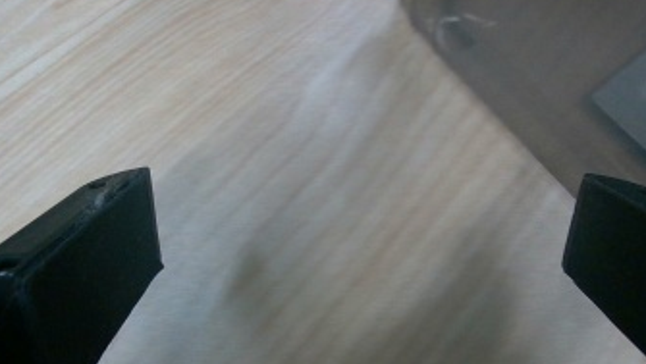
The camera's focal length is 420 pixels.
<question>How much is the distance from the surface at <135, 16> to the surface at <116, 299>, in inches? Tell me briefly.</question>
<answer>The distance is about 4.5 inches.</answer>
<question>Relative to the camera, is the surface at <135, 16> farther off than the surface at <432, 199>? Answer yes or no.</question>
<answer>yes</answer>
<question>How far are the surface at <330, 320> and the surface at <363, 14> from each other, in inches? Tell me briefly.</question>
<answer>I'd say 3.9 inches.</answer>
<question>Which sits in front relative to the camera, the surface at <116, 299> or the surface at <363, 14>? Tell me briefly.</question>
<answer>The surface at <116, 299>.</answer>
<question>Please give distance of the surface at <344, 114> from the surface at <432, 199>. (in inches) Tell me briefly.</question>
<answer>I get 1.5 inches.</answer>
